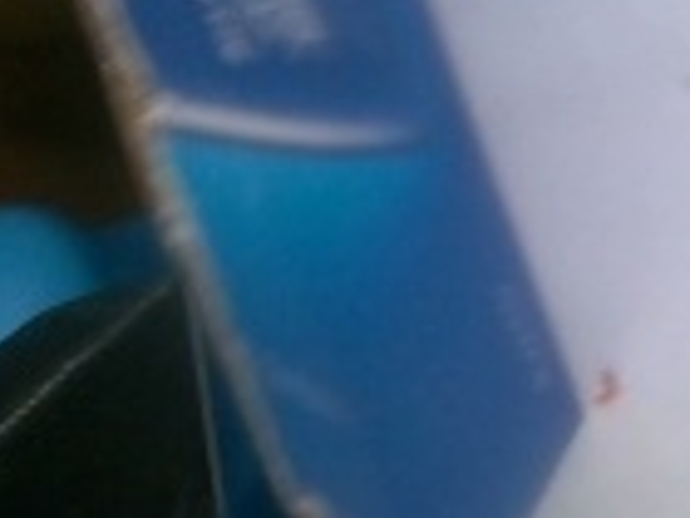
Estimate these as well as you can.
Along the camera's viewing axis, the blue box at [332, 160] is 21 centimeters out.
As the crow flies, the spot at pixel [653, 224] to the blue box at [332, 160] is 12 centimeters.
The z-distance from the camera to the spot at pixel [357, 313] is 20 centimeters.
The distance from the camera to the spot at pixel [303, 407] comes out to 17 centimeters.
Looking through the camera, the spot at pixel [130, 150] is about 33 centimeters away.
